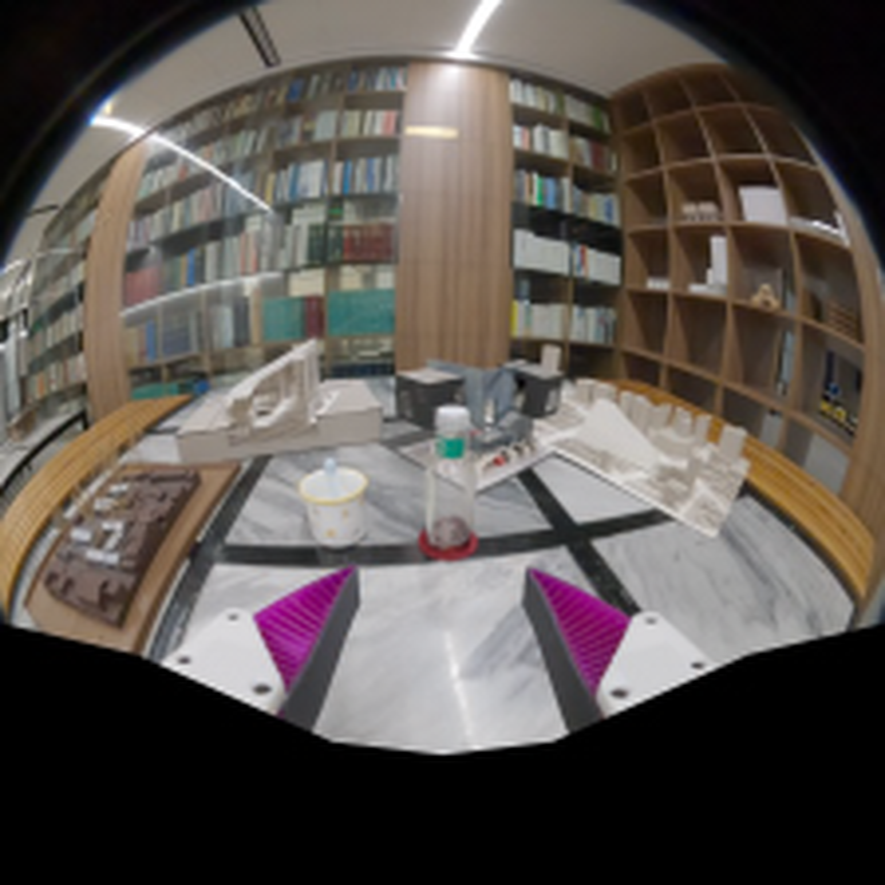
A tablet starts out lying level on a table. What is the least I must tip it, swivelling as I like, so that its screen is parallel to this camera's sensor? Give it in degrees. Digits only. 66
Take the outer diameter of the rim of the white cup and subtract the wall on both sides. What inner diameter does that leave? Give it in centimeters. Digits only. 8.5
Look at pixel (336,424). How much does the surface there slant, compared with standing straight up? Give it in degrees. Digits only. 2
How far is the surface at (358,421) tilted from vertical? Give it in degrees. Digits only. 3
